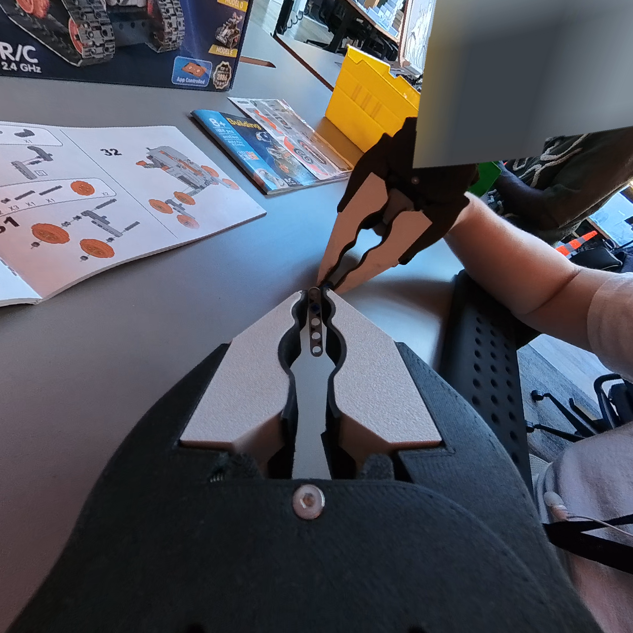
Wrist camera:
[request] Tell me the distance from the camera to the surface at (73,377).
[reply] 4.9 inches
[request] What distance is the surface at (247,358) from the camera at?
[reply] 3.5 inches
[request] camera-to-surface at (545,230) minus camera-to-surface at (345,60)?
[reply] 19.9 inches
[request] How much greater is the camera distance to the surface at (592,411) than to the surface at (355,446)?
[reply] 77.9 inches
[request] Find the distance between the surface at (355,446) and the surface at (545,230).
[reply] 48.7 inches
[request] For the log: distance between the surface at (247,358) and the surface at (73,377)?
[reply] 3.9 inches
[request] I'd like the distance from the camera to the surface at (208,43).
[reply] 11.4 inches
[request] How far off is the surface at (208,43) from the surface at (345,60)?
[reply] 10.2 inches
